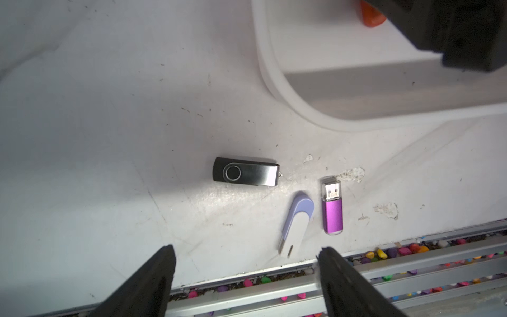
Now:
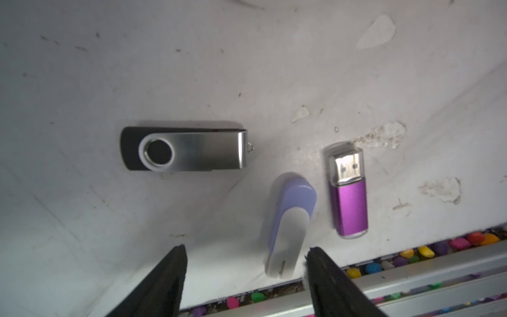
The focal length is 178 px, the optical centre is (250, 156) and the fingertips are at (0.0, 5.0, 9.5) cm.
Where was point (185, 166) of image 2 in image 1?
[244, 181]
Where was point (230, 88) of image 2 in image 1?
[272, 141]
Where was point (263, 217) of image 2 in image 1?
[281, 216]
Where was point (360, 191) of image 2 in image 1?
[338, 205]
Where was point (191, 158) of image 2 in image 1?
[249, 177]
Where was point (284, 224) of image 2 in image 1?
[294, 222]
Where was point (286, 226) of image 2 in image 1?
[295, 223]
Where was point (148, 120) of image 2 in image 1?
[226, 154]
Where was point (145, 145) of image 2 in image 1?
[226, 168]
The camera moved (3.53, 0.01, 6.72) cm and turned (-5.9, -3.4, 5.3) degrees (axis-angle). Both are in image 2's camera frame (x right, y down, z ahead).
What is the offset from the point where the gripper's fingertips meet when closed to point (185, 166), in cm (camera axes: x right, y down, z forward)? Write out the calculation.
In image 1: (244, 181)
Lens distortion: small
Corrected for the turn = (244, 181) rotated by (5.9, 3.4, -5.3) degrees = (256, 162)
Shift in x = 256 − 185 = 71 px
Pixels from centre = 256 − 250 = 6 px
Depth = (focal length × move right − pixels from centre × move ahead) / shift = (178 × 3.53 − 6 × 6.72) / 71 = (628.34 − 40.32) / 71 = 588.02 / 71 = 8.3 cm
Right of the camera = (x − centre x) × depth / focal length = (185 − 250) × 8.3 / 178 = -3.0 cm
Down from the camera = (y − centre y) × depth / focal length = (166 − 156) × 8.3 / 178 = 0.5 cm
From the fingertips = (right, down, depth) − fingertips = (-3.0, 0.5, 8.3) − (0.0, 5.0, 9.5) = (-3.0, -4.5, -1.2) cm
Is that point where the fingertips would close? no
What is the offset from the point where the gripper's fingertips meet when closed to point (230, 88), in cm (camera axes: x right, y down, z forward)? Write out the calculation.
In image 1: (272, 141)
Lens distortion: small
Corrected for the turn = (272, 141) rotated by (5.9, 3.4, -5.3) degrees = (281, 120)
Shift in x = 281 − 230 = 51 px
Pixels from centre = 281 − 250 = 31 px
Depth = (focal length × move right − pixels from centre × move ahead) / shift = (178 × 3.53 − 31 × 6.72) / 51 = (628.34 − 208.32) / 51 = 420.02 / 51 = 8.2 cm
Right of the camera ≈ -0.9 cm
Down from the camera ≈ -2.9 cm
From the fingertips = (right, down, depth) − fingertips = (-0.9, -2.9, 8.2) − (0.0, 5.0, 9.5) = (-0.9, -7.9, -1.3) cm
Is that point where the fingertips would close? no
